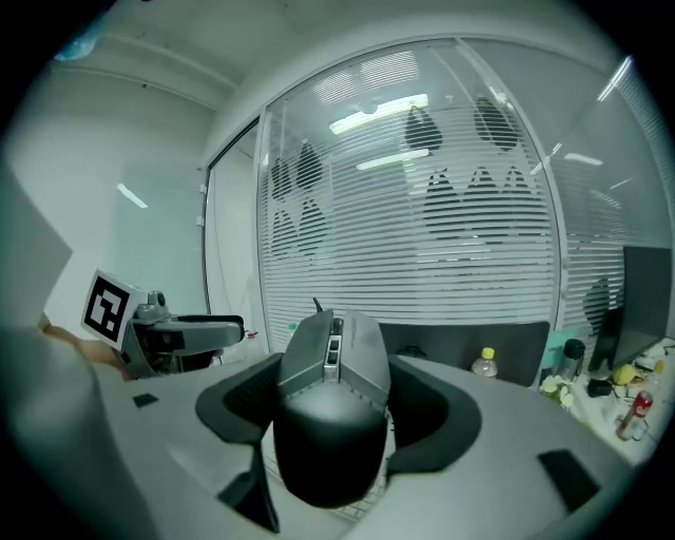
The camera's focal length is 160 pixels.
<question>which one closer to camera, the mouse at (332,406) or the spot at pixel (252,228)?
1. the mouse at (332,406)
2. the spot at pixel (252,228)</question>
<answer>1</answer>
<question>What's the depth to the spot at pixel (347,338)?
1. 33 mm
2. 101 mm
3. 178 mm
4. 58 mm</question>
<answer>2</answer>
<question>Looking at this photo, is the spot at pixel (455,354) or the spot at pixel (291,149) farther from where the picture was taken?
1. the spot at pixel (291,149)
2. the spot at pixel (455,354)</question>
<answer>1</answer>
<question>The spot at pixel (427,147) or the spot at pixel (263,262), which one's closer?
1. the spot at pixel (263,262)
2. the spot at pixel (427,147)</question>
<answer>2</answer>
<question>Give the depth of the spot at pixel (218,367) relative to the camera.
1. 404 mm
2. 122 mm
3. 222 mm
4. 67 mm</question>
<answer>4</answer>
